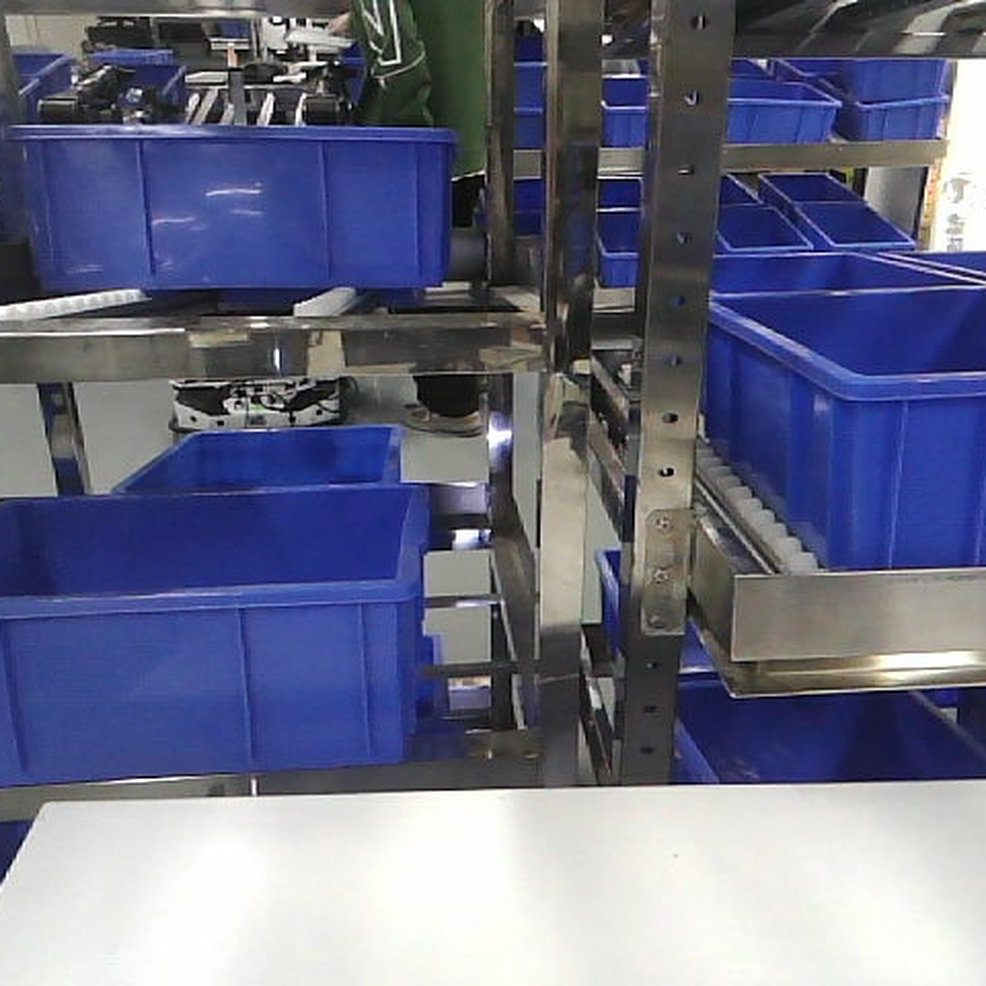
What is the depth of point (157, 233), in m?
1.113
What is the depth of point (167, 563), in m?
1.172
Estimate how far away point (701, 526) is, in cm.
86.1
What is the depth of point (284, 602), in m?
0.839
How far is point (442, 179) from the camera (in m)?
1.141
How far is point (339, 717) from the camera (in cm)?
87.7
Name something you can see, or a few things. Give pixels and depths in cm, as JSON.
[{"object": "upper blue plastic bin", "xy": [109, 206], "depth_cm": 111.3}, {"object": "large blue plastic bin", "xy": [169, 631], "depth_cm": 85.0}, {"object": "right blue plastic bin", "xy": [925, 426], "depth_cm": 74.4}, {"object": "stainless steel shelf rack", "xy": [771, 625], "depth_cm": 76.0}]
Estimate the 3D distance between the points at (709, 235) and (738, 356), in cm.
26.9
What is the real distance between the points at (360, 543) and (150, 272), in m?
0.380
